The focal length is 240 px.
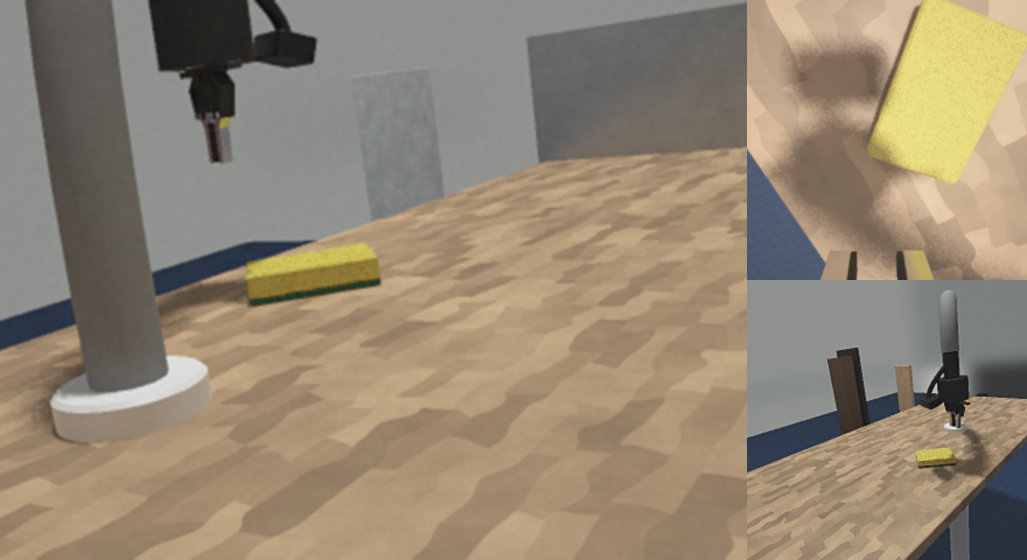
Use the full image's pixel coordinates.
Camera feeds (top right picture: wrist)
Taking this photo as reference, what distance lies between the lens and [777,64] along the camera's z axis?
0.597 ft

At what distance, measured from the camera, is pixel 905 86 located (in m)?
0.165

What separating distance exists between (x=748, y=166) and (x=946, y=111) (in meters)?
1.227

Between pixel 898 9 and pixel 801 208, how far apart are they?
0.184 meters

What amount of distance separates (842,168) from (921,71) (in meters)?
0.104

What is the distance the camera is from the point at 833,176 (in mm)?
210

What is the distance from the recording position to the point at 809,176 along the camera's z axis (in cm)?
20.9

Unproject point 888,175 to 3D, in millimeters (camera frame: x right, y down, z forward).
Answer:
(1, 31, 212)

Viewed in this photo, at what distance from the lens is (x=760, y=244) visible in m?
1.281

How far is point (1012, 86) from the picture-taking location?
0.639 feet

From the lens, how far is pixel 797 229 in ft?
4.140

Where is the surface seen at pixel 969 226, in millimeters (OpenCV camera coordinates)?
(77, 81, 230)

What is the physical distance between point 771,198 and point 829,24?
1.230m

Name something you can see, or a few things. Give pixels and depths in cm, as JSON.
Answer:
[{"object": "sponge", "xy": [944, 89], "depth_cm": 16.6}]

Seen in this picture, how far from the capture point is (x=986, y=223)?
230 mm
